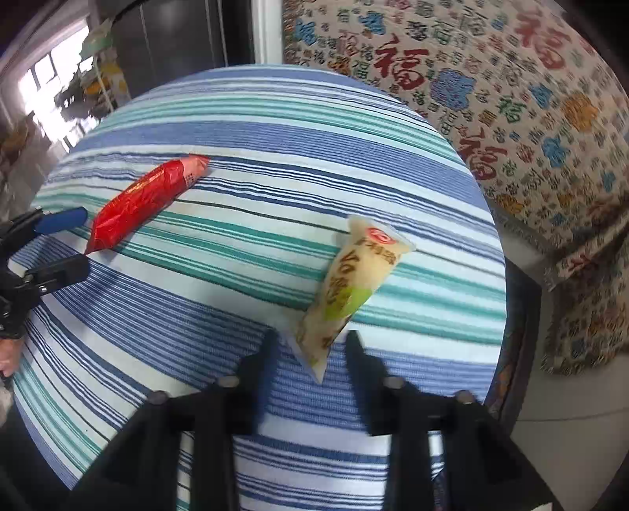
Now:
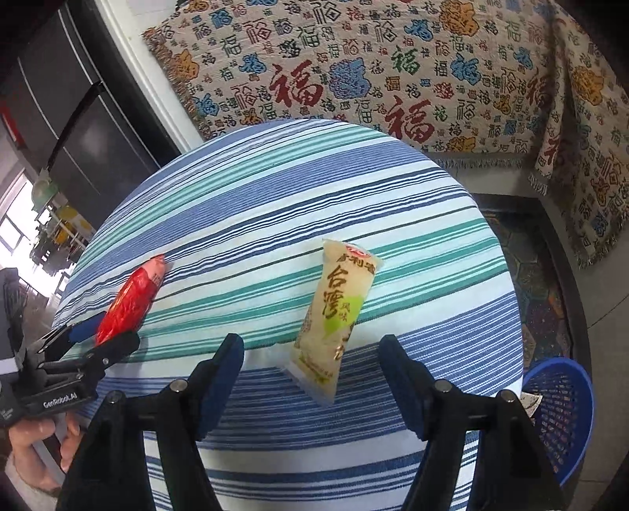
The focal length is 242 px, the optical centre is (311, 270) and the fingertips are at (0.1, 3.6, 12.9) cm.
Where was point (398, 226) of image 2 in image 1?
[441, 257]
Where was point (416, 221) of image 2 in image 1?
[456, 262]
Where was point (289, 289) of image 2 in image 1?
[326, 261]
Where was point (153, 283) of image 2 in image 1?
[184, 182]
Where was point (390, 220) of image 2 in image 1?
[438, 248]
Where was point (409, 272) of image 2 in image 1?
[419, 301]
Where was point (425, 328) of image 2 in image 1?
[414, 356]
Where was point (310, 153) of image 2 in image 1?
[394, 139]
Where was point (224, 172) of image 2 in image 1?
[301, 105]
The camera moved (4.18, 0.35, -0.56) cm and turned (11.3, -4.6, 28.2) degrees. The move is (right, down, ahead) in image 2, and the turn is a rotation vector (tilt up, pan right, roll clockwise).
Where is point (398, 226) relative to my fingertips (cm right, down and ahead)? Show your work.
Match in image 1: (441, 257)
Lens distortion: too large to triangulate
Depth ~ 16.8 cm
Right of the camera ~ 6.5 cm
Down from the camera ~ -3.2 cm
From the fingertips = (right, down, depth) - fingertips = (6.5, -3.2, 16.8) - (0.1, 3.6, 12.9) = (6.4, -6.8, 3.9) cm
Between the fingers? no
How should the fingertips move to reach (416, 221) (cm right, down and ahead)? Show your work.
Match in image 1: (456, 262)
Lens distortion: too large to triangulate
Depth ~ 16.6 cm
Right of the camera ~ 7.9 cm
Down from the camera ~ -3.7 cm
From the fingertips = (right, down, depth) - fingertips = (7.9, -3.7, 16.6) - (0.1, 3.6, 12.9) = (7.8, -7.3, 3.7) cm
Between the fingers? no
